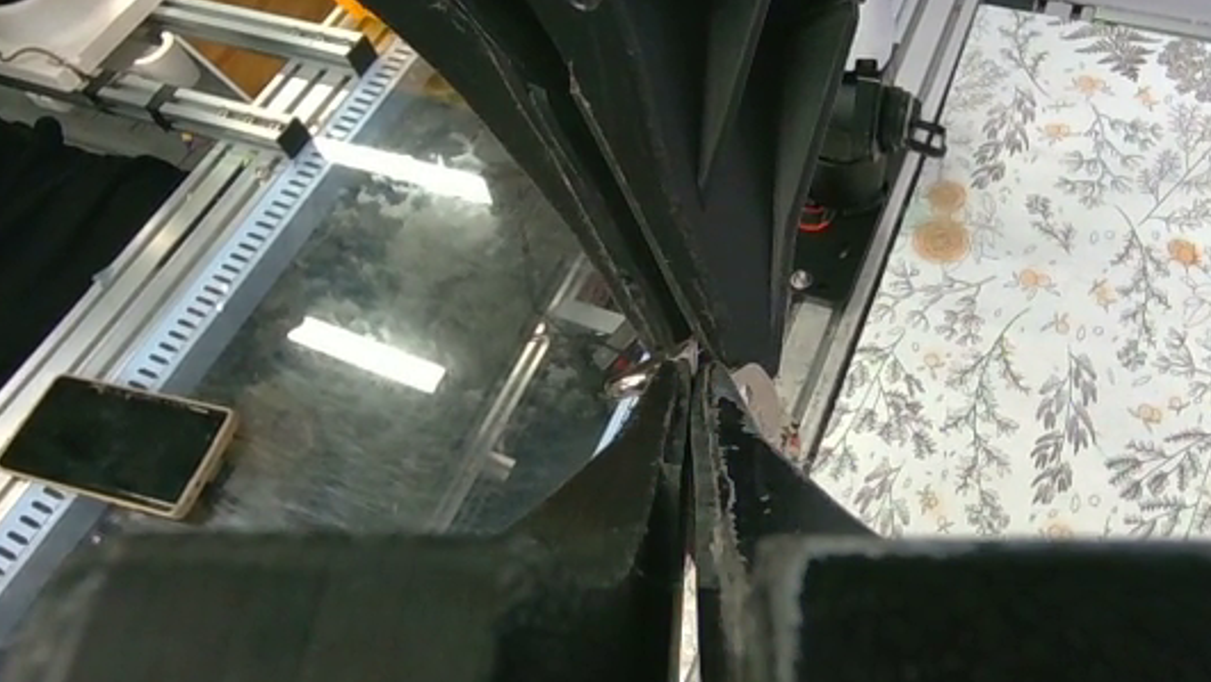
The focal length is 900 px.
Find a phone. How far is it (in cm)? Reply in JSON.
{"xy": [112, 441], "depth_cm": 62.9}
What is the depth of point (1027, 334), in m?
0.59
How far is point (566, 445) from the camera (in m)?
0.59
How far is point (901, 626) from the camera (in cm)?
3.2
